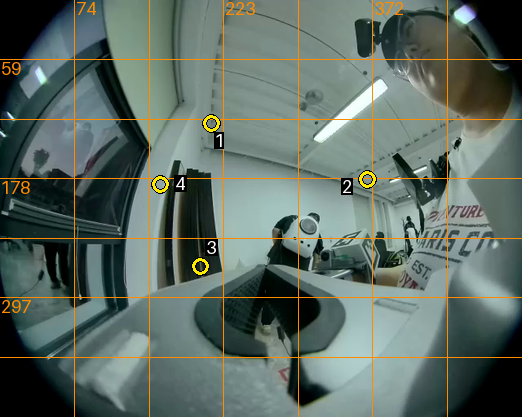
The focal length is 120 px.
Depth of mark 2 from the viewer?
3.12 meters

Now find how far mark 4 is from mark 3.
0.76 meters

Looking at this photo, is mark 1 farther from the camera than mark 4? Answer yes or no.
Yes

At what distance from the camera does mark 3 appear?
0.92 meters

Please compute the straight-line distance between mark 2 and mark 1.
4.39 meters

